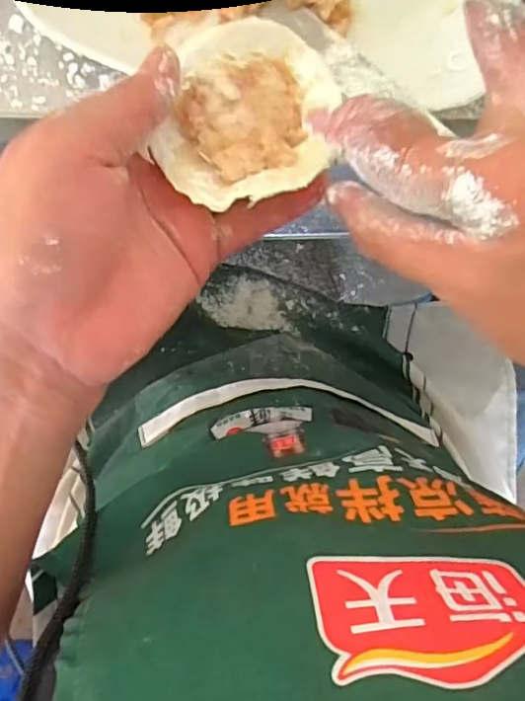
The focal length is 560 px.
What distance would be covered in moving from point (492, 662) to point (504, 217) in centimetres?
12.3

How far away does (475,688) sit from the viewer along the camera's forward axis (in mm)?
153

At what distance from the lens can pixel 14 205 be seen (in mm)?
161

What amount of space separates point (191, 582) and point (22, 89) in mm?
239

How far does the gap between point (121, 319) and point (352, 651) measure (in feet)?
0.412

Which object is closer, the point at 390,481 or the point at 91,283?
the point at 91,283

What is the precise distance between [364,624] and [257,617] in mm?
33

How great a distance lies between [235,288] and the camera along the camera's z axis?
23.19 inches

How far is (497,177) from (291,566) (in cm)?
13.5

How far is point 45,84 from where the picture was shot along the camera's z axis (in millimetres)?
272

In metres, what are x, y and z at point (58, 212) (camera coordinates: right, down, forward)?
(-0.059, -0.040, 0.161)

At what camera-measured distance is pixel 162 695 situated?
151mm

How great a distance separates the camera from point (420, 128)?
159 mm

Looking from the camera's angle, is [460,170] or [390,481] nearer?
[460,170]

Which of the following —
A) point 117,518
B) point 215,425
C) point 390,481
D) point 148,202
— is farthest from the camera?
point 215,425

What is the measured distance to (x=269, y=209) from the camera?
219 millimetres

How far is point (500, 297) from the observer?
0.546 ft

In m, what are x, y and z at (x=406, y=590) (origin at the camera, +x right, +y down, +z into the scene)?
(0.046, 0.078, 0.181)

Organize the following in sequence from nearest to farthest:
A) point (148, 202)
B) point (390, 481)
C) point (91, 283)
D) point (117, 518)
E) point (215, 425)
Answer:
1. point (91, 283)
2. point (148, 202)
3. point (390, 481)
4. point (117, 518)
5. point (215, 425)

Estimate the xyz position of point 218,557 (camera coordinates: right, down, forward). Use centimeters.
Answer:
(-1.5, 7.2, 19.6)

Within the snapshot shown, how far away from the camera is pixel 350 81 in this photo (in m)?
0.262

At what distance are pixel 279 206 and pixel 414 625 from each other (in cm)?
15.3
